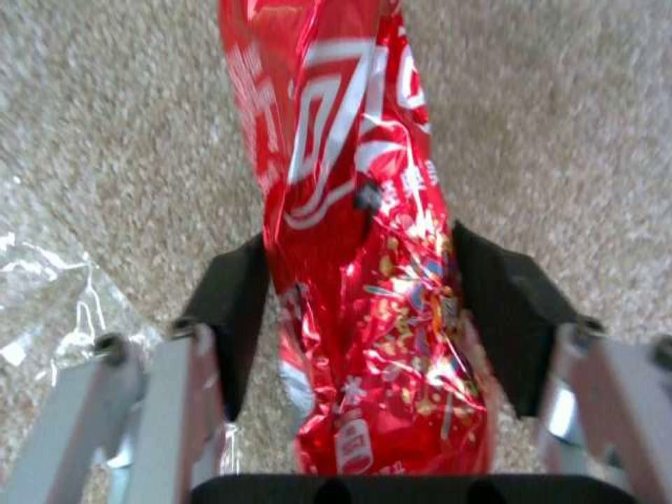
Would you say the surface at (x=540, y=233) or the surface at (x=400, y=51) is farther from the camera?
surface at (x=540, y=233)
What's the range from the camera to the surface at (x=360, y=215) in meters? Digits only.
0.107
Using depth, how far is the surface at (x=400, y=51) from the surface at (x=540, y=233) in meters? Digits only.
0.077
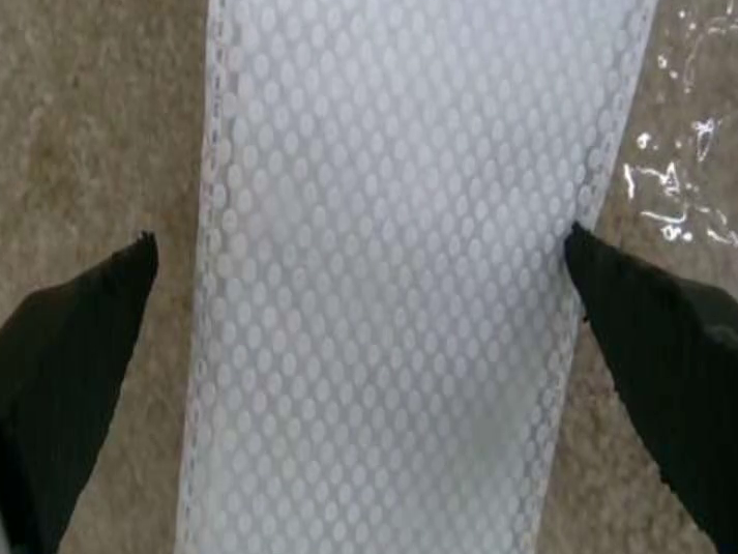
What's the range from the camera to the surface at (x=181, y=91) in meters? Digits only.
0.157
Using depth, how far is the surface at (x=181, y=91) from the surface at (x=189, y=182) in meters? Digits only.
0.022
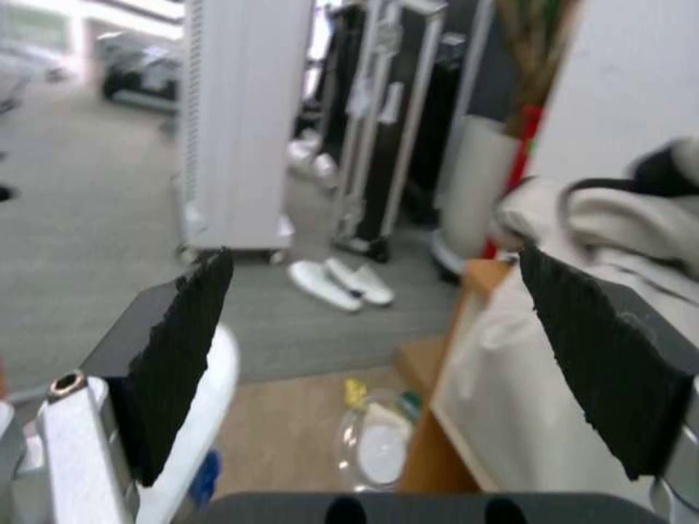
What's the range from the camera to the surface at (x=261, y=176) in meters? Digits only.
1.097
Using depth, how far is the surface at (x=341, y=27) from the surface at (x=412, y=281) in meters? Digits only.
1.175
